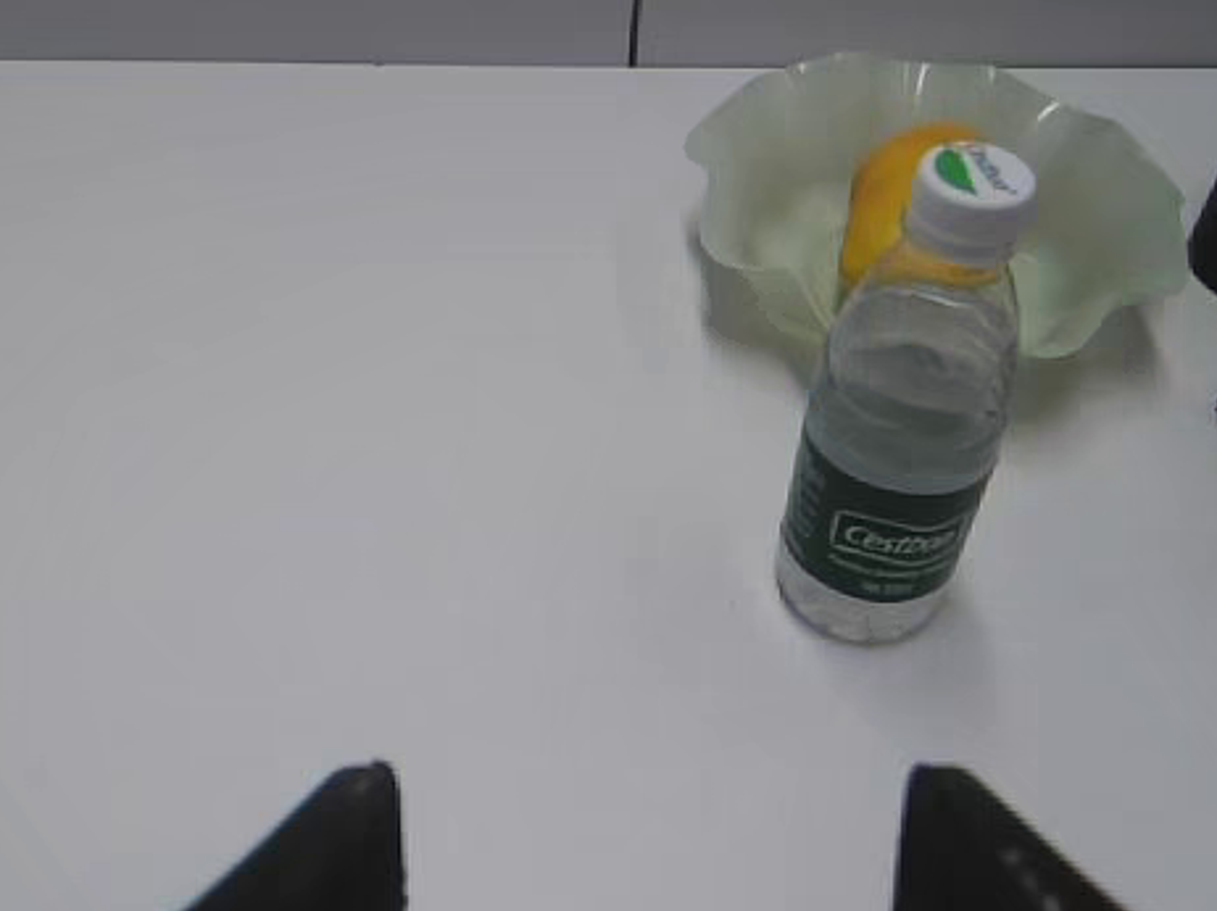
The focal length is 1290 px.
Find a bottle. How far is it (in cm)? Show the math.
Pixel: (907, 414)
Opposite edges: (822, 364), (1004, 418)
Apparent size = √((1004 - 822)² + (418 - 364)²) = 190 px
Actual size ≈ 5.4 cm
Depth = focal length · actual size / apparent size = 1290 · 5.4 / 190 = 36.7 cm
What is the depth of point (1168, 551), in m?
0.481
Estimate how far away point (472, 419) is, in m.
0.504
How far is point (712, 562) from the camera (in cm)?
46.1
